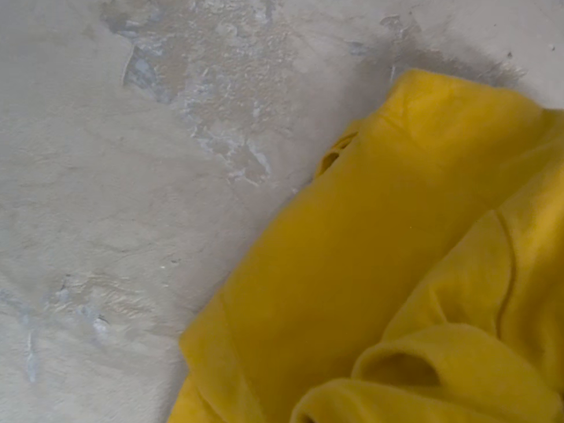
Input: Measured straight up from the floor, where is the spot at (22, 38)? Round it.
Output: Its height is 0 in.
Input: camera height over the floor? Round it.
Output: The camera is at 7 in.
